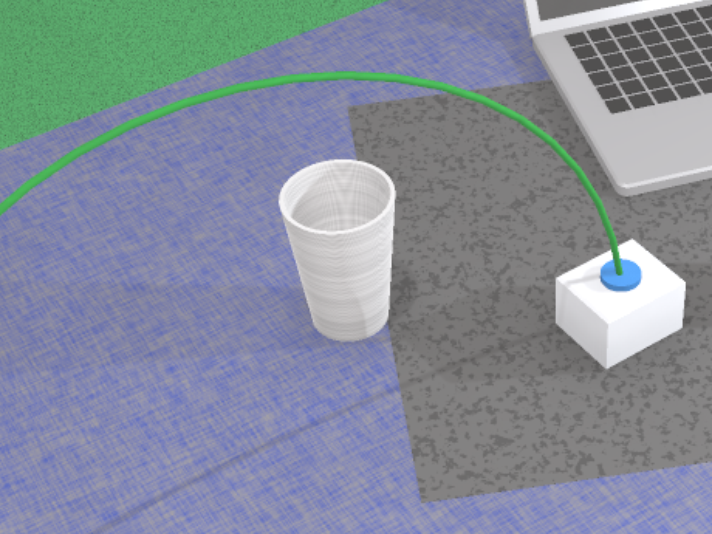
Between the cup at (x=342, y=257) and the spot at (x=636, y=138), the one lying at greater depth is the spot at (x=636, y=138).
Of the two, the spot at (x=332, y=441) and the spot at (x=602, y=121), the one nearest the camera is the spot at (x=332, y=441).
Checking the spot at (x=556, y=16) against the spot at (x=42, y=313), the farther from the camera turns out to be the spot at (x=556, y=16).
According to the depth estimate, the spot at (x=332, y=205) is one hundred ten centimetres from the camera.
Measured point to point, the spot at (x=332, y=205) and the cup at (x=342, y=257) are seven centimetres apart.
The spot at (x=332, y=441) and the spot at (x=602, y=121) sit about thirty-seven centimetres from each other.
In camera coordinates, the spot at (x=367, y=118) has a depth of one hundred twenty-nine centimetres.
